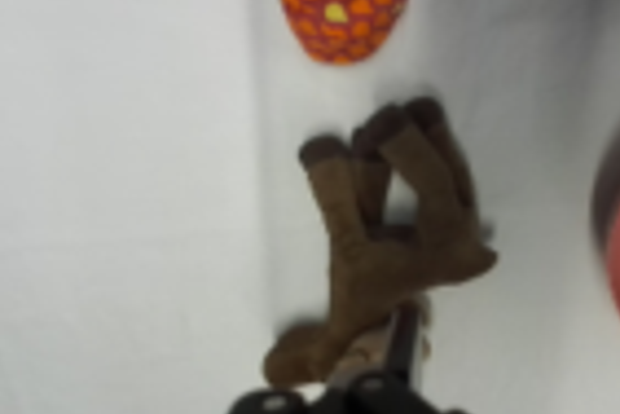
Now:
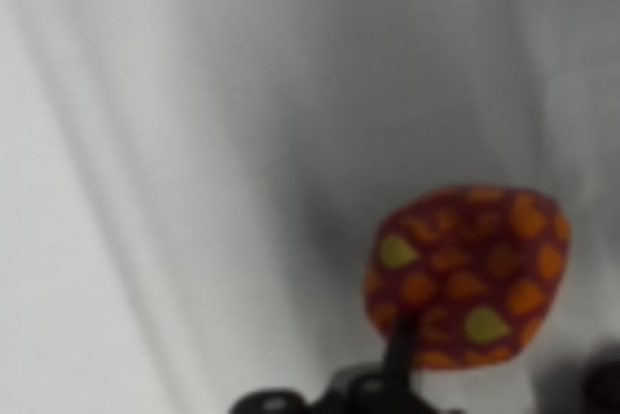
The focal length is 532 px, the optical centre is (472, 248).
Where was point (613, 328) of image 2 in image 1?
[431, 79]
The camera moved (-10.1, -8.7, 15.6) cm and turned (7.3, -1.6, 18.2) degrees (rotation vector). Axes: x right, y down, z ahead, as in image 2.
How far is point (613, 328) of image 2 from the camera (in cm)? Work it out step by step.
In image 1: (431, 79)
Lens distortion: small
With the camera's turn undone = (431, 79) rotated by (-7.3, 1.6, -18.2) degrees = (408, 168)
Parallax in x = 408 − 613 = -205 px
Pixels from centre = 408 − 472 = -64 px
Depth = (focal length × move right − pixels from centre × move ahead) ÷ parallax = (532 × (-10.1) − (-64) × 15.6) ÷ (-205) = (-5373.2 − (-998.4)) ÷ (-205) = -4374.8 ÷ (-205) = 21.3 cm
